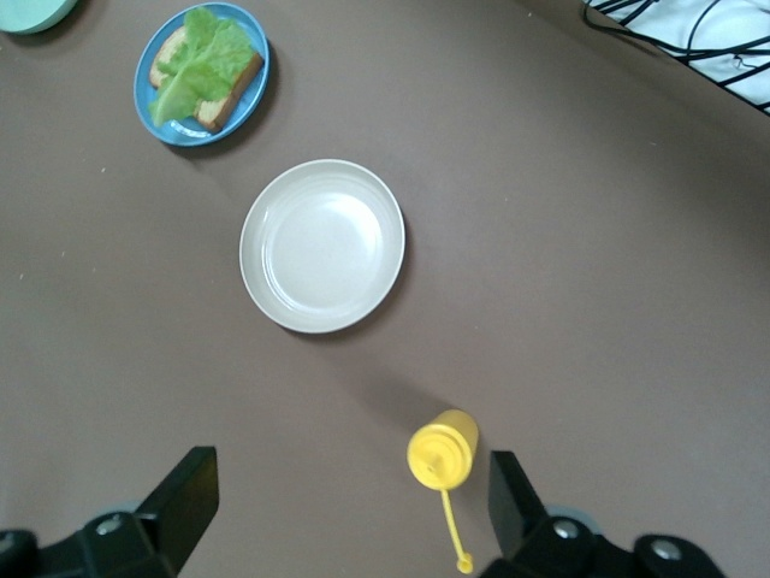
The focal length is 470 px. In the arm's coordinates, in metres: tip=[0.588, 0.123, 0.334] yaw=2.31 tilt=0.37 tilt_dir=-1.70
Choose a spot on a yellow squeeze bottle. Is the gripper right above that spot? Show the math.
Yellow squeeze bottle: at (442, 448)
Where the gripper would land: (455, 398)
Offset right in the image ~ 0.005 m (measured parallel to the ground, though from here the point appears left of the landing spot)
Offset up in the image ~ -0.027 m
Image right, in the arm's axes = (cos(yaw), sin(yaw)) = (cos(2.31), sin(2.31)) = (-0.674, 0.739)
Image up, in the arm's axes = (-sin(yaw), cos(yaw)) = (-0.739, -0.674)
Move = offset right * image right + offset up * image up = 0.005 * (-0.674, 0.739) + (-0.027) * (-0.739, -0.674) = (0.017, 0.022) m
Goal = tip + move = (0.588, 0.123) + (0.017, 0.022) = (0.605, 0.145) m
Length of the move = sqrt(0.017**2 + 0.022**2) = 0.028 m
Lined up (within 0.02 m)? 0.028 >= 0.02, so no
